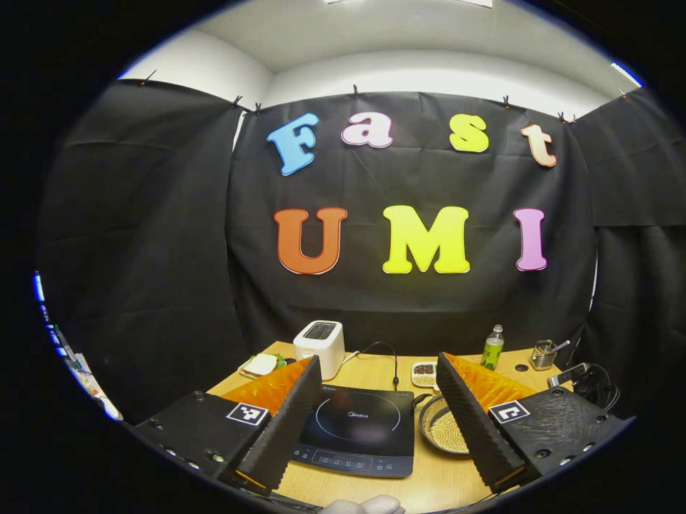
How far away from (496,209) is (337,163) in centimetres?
72.6

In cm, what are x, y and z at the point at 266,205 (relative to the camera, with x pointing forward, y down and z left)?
(97.5, -25.9, 35.5)

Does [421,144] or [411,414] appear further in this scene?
[421,144]

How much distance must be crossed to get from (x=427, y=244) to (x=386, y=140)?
22.14 inches

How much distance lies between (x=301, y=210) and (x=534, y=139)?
1260 mm

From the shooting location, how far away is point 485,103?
759 millimetres

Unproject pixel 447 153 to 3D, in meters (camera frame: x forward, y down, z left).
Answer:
(0.825, -0.520, -0.436)

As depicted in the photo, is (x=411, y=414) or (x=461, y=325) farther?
(x=461, y=325)

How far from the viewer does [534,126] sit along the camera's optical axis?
0.695m

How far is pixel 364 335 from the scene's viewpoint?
899 millimetres

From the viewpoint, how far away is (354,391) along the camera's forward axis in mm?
531

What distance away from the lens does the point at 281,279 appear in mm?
968

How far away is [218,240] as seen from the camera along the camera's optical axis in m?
0.912

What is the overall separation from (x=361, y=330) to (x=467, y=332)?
0.454m

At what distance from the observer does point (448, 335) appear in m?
0.826

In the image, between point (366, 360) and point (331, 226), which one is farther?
point (331, 226)

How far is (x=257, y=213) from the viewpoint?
0.974 metres

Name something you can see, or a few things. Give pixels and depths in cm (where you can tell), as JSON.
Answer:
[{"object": "cooktop", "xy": [356, 428], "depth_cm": 37.3}, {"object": "pot", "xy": [445, 428]}]
